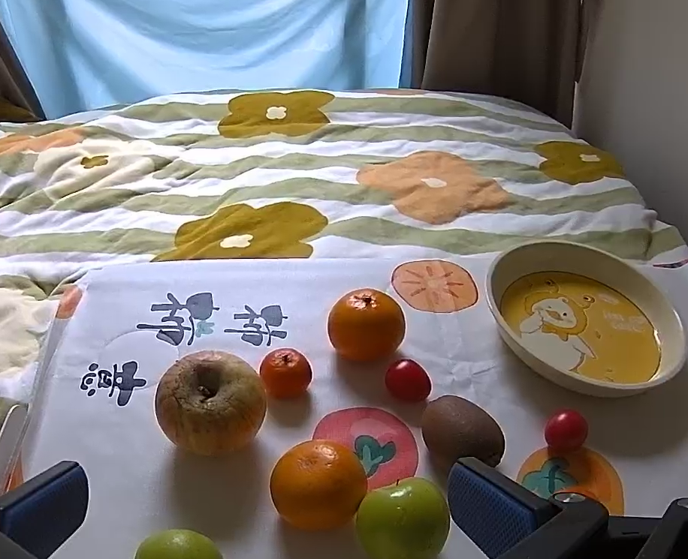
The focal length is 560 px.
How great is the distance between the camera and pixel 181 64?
1613 mm

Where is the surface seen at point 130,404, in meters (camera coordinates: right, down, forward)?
(-0.163, 0.095, 0.399)

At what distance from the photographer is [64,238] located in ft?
3.03

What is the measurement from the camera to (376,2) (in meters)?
1.60

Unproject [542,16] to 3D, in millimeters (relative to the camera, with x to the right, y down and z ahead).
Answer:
(616, -796, 1485)

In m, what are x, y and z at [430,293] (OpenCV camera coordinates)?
(0.081, 0.012, 0.522)

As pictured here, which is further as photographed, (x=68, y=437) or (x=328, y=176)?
(x=328, y=176)

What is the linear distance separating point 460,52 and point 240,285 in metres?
1.32

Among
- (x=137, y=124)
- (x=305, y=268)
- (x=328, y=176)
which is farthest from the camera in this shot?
(x=137, y=124)

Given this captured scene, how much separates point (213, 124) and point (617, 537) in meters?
1.33

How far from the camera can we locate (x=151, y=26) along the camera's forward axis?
5.017 feet

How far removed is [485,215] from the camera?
1.00m

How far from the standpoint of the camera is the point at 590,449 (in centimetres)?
38.4

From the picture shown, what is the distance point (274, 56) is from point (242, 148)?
2.040ft

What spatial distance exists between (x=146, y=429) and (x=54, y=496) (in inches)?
11.15

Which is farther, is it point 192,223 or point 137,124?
point 137,124

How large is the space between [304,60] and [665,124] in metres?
1.08

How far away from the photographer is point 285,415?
40.1 cm

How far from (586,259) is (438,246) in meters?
0.39

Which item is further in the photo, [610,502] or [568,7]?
[568,7]

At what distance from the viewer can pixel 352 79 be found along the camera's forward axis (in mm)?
1742

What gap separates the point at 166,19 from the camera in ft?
5.00

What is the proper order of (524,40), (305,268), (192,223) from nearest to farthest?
(305,268) → (192,223) → (524,40)
